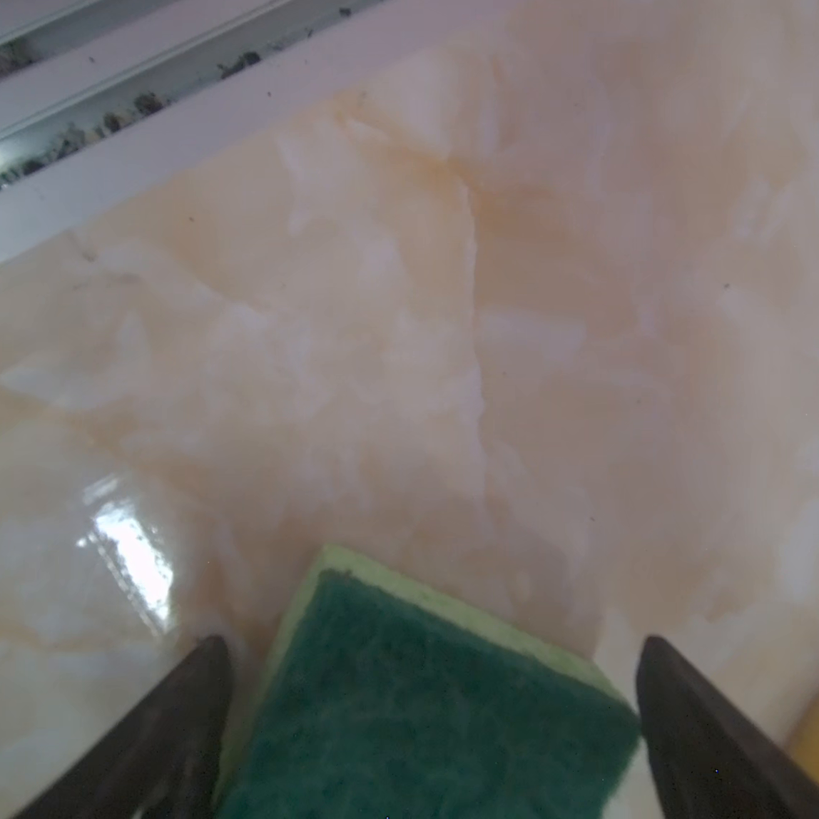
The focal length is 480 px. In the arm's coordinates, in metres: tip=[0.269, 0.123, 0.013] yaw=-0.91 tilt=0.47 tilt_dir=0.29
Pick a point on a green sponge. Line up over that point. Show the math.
Green sponge: at (426, 713)
Going straight down, the gripper lands at: (426, 667)
Offset right in the picture ≈ -0.002 m
Offset up in the picture ≈ -0.001 m
Picture right, in the arm's axes = (cos(yaw), sin(yaw)) = (cos(-0.91), sin(-0.91)) = (0.614, -0.790)
Picture up, in the arm's axes = (-sin(yaw), cos(yaw)) = (0.790, 0.614)
Move = offset right * picture right + offset up * picture up = -0.002 * (0.614, -0.790) + (-0.001) * (0.790, 0.614) = (-0.002, 0.001) m
New position = tip + move = (0.269, 0.123) + (-0.002, 0.001) = (0.267, 0.124) m
Length of the move = sqrt((-0.002)^2 + 0.001^2) = 0.002 m
Already lined up (within 0.02 m)? 0.002 < 0.02, so yes
